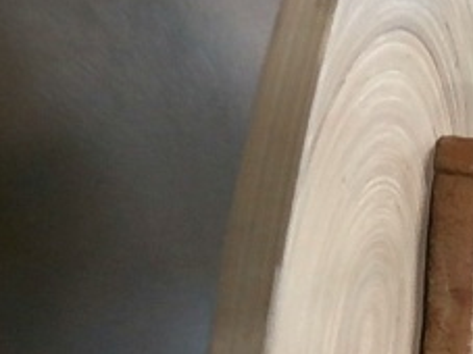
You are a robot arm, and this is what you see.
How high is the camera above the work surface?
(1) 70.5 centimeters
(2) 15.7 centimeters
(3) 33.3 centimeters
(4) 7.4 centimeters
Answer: 2
